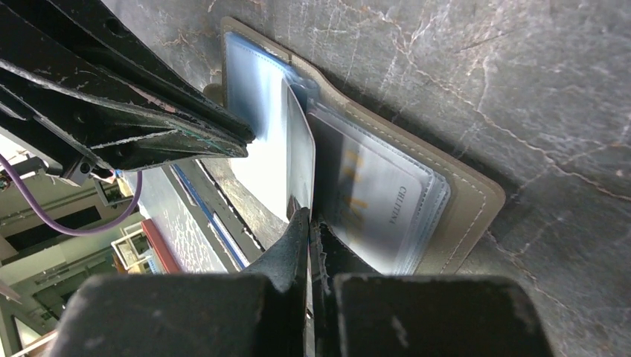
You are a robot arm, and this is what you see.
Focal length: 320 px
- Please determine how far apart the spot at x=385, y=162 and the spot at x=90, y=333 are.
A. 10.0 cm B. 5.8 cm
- A.
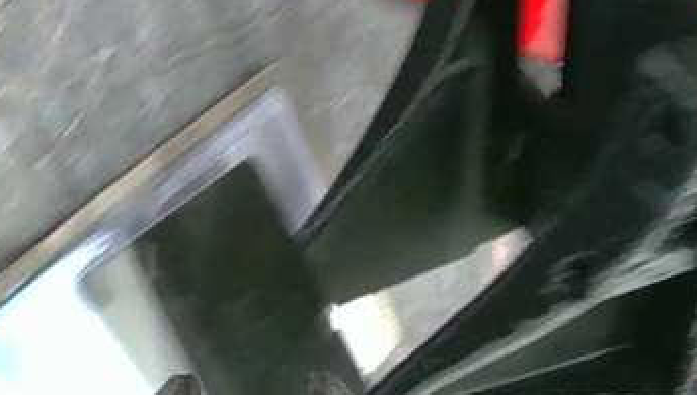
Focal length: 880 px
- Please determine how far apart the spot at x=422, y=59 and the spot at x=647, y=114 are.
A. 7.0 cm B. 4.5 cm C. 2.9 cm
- A.
